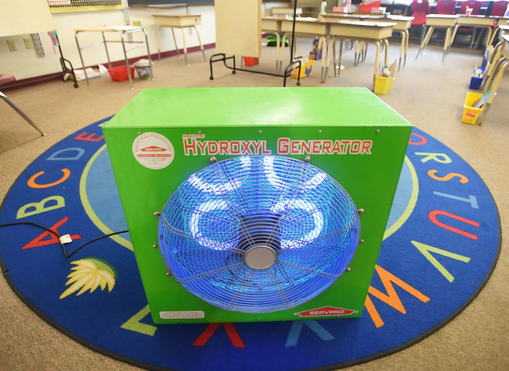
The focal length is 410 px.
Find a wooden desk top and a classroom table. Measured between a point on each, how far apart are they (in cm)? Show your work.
Wooden desk top: pixel (109, 28), depth ≈ 304.4 cm
Classroom table: pixel (122, 40), depth ≈ 300.0 cm
Difference across the image ≈ 15.0 cm
Depth difference = 304.4 − 300.0 = 4.4 cm
Total distance = √(difference across the image² + depth difference²) = √(15.0² + 4.4²) = 15.6 cm
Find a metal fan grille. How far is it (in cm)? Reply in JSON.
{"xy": [259, 232], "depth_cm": 105.1}
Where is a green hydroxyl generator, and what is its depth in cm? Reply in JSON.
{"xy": [256, 198], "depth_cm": 103.6}
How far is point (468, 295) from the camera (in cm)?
137.6
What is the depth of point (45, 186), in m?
1.89
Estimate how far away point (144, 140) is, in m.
0.98
